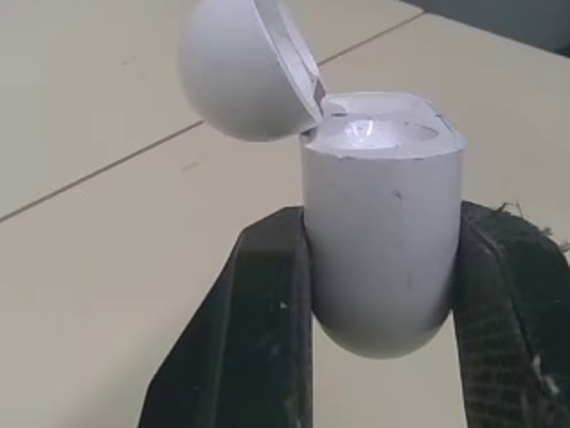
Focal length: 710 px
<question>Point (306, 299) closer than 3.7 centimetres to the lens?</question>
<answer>No.</answer>
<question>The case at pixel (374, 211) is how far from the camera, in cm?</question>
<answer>The camera is 8.0 centimetres from the case at pixel (374, 211).</answer>
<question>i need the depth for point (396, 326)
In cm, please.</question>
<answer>Roughly 8.5 centimetres from the viewpoint.</answer>
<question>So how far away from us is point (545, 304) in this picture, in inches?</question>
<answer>2.7 inches, roughly.</answer>
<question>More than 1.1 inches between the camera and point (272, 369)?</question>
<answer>Yes.</answer>
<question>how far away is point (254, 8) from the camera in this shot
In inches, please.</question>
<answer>That's 3.4 inches.</answer>
